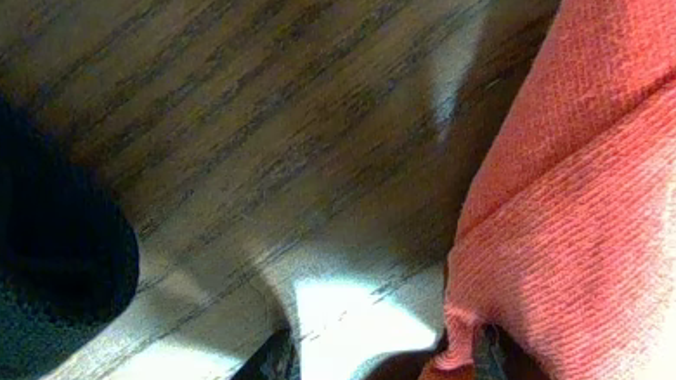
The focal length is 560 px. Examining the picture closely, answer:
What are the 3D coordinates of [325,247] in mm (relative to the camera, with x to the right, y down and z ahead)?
(-2, 9, 87)

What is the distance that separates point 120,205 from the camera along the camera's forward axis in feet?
0.268

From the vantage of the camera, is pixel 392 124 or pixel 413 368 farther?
pixel 413 368

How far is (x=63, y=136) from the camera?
0.077 m

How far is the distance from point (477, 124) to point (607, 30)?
0.021 metres

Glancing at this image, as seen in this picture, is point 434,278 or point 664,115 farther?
point 434,278

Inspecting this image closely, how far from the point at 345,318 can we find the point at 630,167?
5.0cm

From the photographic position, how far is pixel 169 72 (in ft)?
0.240

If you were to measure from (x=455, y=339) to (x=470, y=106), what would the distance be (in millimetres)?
40

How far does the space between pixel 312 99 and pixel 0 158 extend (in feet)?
0.128

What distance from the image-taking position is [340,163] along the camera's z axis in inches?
3.18

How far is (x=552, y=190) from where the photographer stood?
0.076 meters

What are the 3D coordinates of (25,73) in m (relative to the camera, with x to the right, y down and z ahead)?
(-0.039, -0.015, 0.072)

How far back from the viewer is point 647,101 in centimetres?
7.1

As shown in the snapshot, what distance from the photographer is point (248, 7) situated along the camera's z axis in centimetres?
7.0

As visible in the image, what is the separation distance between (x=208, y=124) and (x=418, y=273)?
40mm

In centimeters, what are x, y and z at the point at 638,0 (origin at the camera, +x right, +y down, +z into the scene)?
(3.7, -2.3, 6.6)

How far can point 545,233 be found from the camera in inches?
3.08

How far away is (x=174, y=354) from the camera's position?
0.095 meters

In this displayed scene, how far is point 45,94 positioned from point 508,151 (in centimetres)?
6.1

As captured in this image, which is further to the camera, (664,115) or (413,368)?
(413,368)
